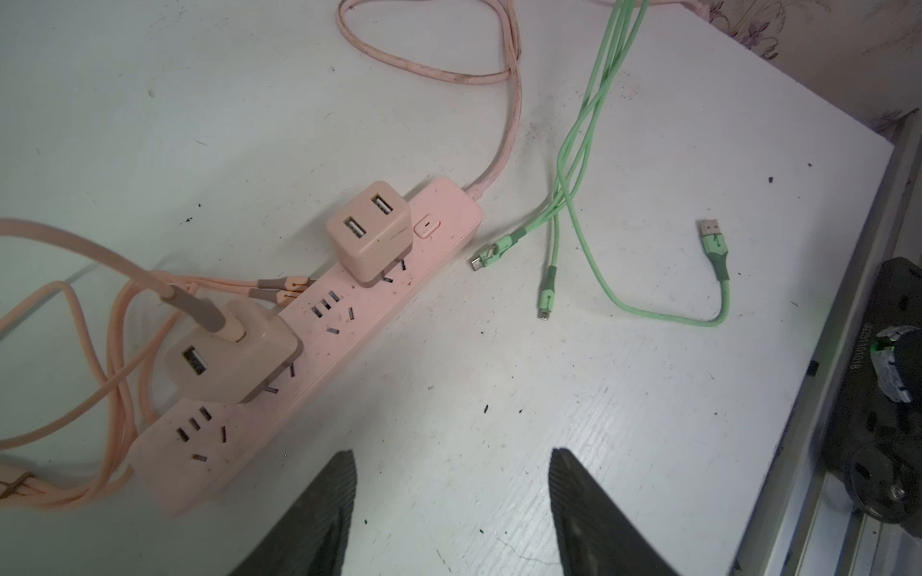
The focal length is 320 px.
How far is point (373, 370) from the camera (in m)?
0.209
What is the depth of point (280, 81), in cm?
27.5
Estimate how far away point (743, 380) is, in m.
0.236
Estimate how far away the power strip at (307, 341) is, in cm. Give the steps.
True span ≈ 4.6 cm
Edges: (280, 311), (335, 372)
Span in pixels = √((335 - 280)² + (372 - 311)²) = 82 px
Distance from the camera = focal length × true span / span in pixels = 320 × 4.6 / 82 = 18.0 cm
